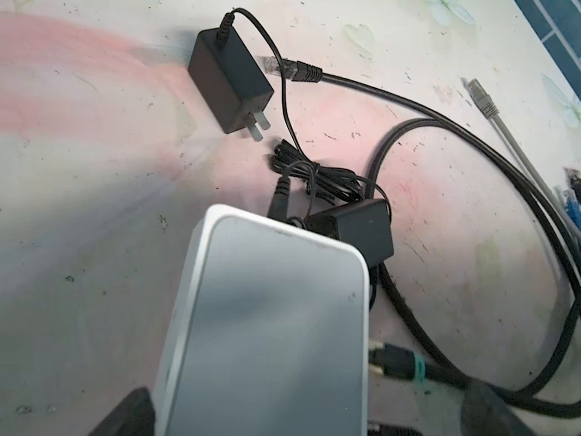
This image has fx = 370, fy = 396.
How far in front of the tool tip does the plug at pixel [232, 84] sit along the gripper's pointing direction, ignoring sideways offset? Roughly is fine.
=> 16 cm
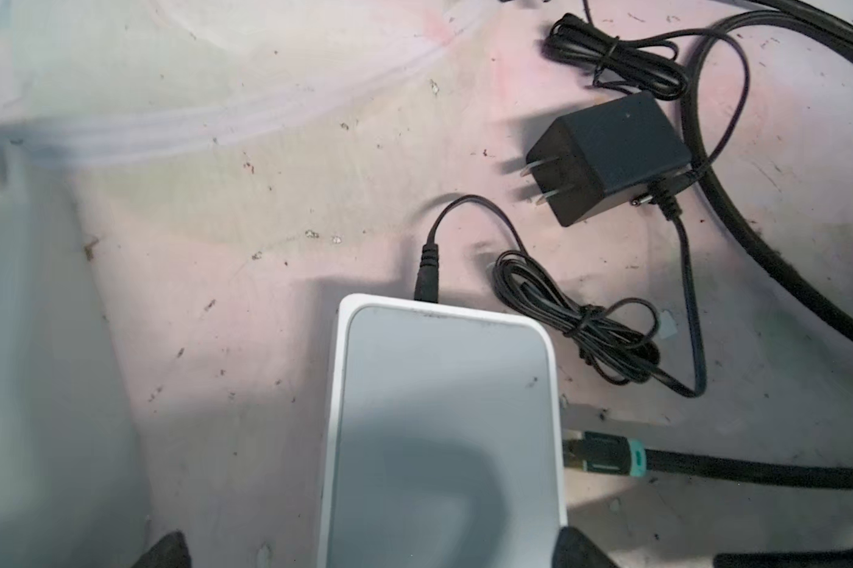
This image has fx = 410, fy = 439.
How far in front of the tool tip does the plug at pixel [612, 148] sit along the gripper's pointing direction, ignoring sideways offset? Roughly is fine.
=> 10 cm
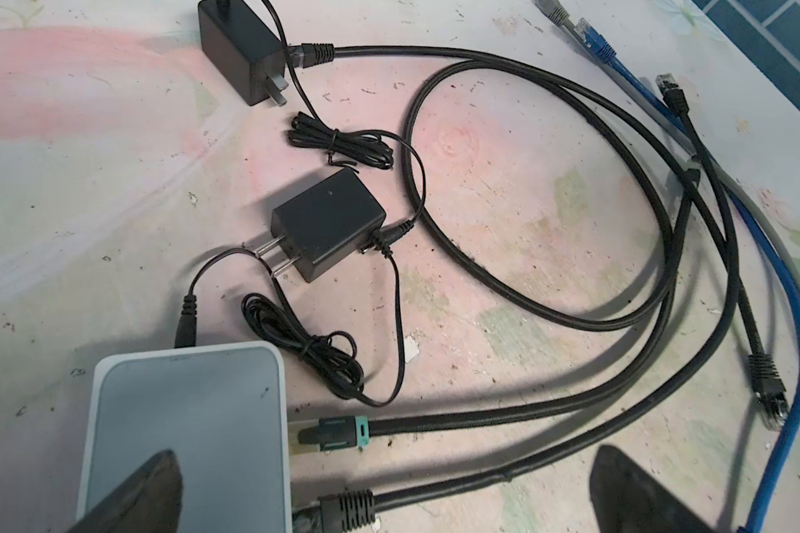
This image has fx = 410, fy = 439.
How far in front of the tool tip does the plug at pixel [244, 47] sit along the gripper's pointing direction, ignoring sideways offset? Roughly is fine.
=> 19 cm
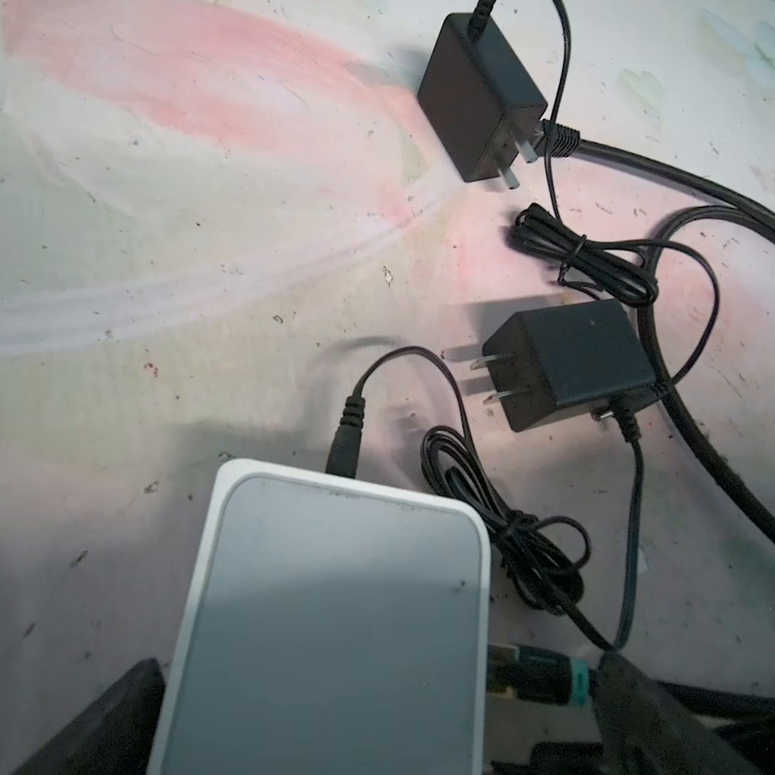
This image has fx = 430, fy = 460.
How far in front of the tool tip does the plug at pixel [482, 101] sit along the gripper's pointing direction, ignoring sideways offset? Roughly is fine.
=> 15 cm
